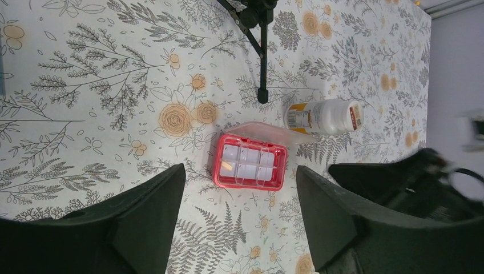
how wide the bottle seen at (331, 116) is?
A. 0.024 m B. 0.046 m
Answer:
B
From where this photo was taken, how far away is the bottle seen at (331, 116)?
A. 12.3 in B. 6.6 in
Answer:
A
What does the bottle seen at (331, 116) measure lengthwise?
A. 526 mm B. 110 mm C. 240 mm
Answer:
B
